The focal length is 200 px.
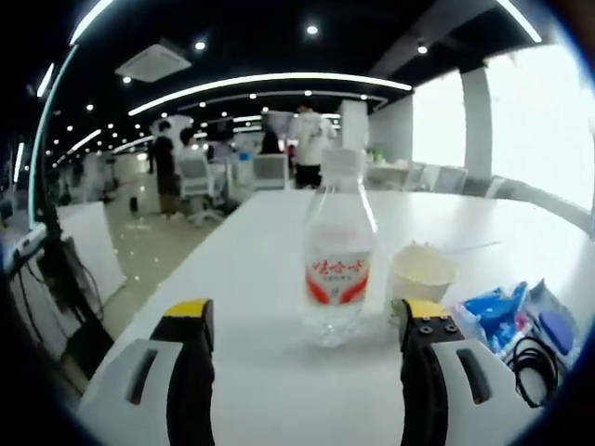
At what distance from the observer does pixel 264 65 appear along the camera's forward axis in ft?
9.325

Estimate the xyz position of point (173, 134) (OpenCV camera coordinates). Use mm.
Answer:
(-1953, -1240, 2250)

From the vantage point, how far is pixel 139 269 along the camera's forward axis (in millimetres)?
1477

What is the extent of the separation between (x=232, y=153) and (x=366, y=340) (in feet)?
10.767

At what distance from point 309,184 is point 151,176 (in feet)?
11.094

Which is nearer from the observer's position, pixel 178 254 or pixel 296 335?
pixel 296 335

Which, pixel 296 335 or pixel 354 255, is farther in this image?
pixel 296 335

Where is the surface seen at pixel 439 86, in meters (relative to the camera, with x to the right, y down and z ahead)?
(2.545, -2.494, 2.468)

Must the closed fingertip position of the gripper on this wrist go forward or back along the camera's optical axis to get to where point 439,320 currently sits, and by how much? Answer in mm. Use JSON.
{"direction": "back", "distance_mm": 56}

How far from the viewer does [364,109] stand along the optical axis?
487.5 centimetres

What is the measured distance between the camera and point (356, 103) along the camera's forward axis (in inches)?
190.22

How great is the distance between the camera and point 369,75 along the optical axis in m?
3.272

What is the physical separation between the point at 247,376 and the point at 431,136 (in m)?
4.320

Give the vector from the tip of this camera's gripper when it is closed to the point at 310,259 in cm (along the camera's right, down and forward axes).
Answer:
(0.6, -2.1, 1.3)

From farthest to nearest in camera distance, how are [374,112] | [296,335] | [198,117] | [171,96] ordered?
[374,112]
[198,117]
[171,96]
[296,335]

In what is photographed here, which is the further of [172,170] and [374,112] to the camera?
[374,112]

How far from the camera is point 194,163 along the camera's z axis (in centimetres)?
215.4

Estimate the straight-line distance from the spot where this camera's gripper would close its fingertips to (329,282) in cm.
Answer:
2.3

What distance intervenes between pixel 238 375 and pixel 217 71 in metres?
4.168

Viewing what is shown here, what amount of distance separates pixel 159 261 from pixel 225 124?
2273 mm

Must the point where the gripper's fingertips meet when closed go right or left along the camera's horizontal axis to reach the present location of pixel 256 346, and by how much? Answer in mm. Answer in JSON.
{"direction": "left", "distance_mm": 46}

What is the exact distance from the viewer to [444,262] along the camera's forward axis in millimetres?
158

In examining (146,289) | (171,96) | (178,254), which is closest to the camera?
(146,289)

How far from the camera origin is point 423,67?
2.478 metres

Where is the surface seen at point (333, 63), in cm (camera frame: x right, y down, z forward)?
(54.1, -299.3, 294.1)

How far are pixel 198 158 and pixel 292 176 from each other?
4.022ft

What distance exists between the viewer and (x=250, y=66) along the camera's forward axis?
109.66 inches
